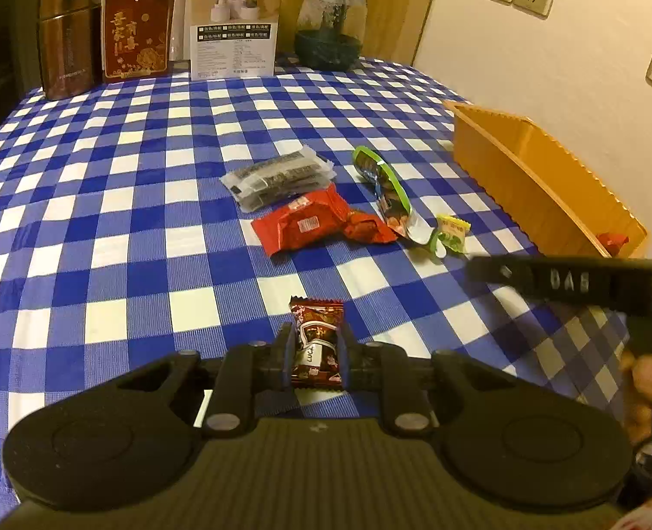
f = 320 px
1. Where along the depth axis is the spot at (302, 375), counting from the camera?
The depth is 137 mm.
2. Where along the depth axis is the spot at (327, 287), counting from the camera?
The depth is 206 mm.
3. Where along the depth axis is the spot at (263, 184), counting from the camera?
The depth is 233 mm.
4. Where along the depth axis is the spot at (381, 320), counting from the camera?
The depth is 196 mm.
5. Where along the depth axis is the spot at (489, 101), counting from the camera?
The depth is 539 mm.
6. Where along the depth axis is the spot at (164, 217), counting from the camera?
The depth is 217 mm.
